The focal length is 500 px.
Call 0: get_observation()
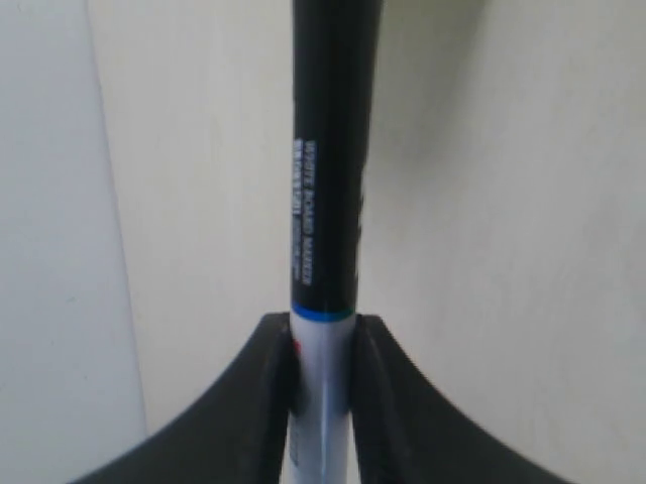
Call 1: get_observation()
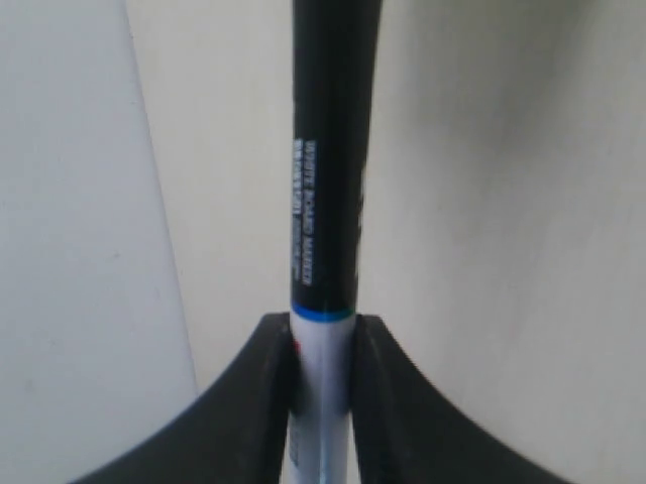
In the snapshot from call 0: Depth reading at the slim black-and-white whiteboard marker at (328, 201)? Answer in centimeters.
9 cm

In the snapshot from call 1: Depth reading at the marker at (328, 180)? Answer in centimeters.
9 cm

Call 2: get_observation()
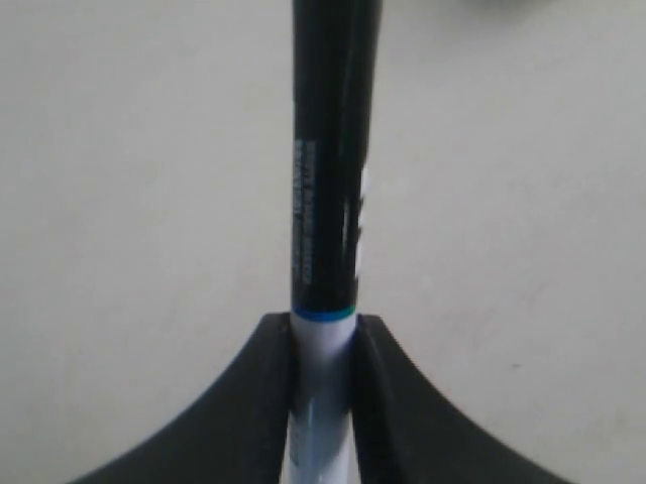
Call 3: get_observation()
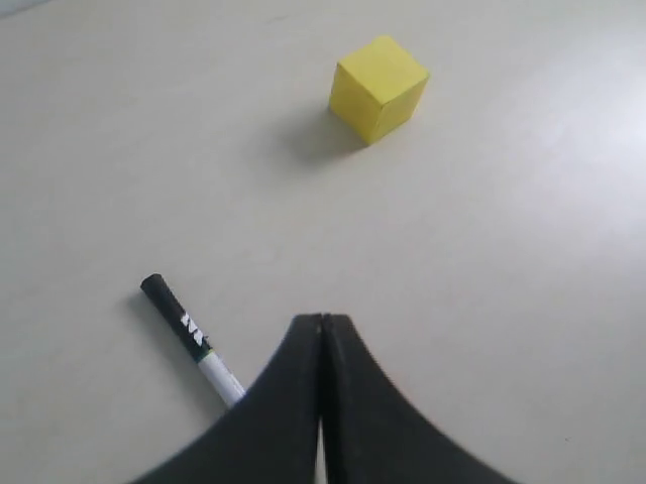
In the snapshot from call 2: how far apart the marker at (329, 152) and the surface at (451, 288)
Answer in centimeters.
17 cm

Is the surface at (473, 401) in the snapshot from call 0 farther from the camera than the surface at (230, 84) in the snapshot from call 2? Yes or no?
No

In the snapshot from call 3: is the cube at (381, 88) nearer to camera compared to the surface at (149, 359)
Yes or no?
No

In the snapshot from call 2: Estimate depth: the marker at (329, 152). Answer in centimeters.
9 cm

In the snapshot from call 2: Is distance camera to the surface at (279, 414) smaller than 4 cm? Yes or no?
No

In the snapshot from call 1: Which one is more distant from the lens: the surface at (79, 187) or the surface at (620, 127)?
The surface at (79, 187)

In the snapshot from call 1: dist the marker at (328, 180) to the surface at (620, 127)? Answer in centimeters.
7 cm

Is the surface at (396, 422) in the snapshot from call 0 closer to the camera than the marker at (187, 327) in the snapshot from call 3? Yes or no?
Yes

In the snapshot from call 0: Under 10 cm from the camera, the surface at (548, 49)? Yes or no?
No

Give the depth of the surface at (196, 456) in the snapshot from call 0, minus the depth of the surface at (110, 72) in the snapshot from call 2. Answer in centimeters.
-20 cm

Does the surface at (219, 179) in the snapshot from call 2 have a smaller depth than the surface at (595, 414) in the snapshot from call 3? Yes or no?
Yes

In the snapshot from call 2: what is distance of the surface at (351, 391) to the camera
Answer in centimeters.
11 cm

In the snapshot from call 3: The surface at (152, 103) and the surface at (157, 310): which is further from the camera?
The surface at (152, 103)

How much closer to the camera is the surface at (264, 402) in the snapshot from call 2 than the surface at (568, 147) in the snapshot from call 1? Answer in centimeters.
5 cm

